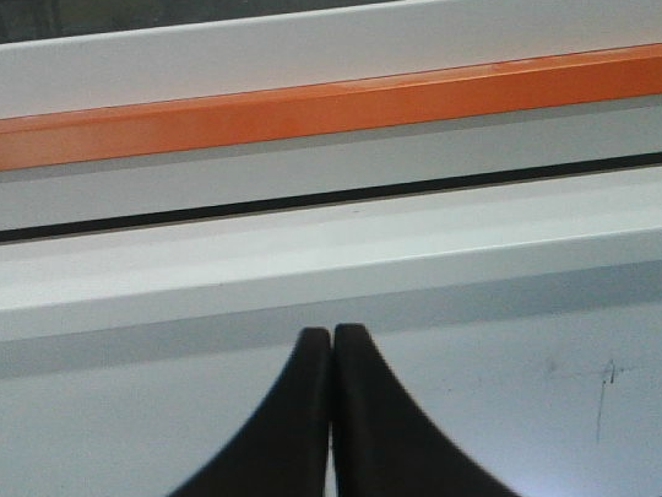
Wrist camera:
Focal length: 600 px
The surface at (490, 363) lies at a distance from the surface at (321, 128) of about 6 inches.
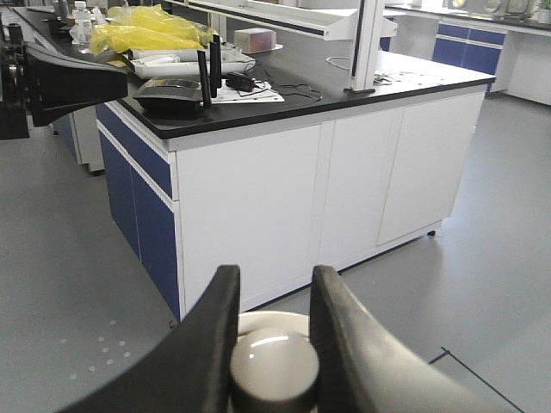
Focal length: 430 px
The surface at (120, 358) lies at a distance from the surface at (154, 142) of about 28 inches.
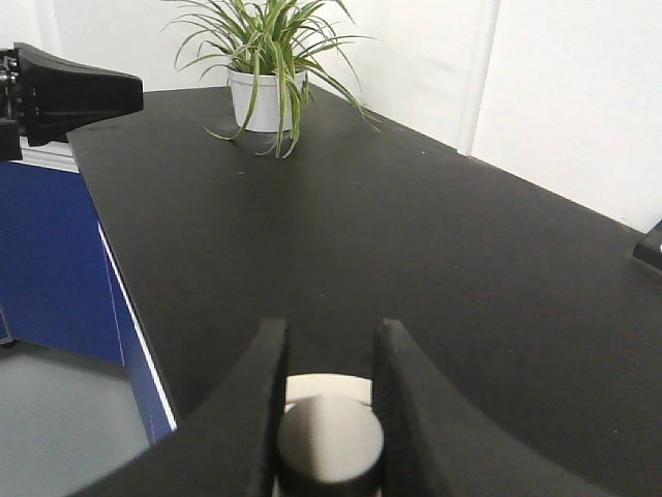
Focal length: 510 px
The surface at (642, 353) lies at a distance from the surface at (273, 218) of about 20 inches.
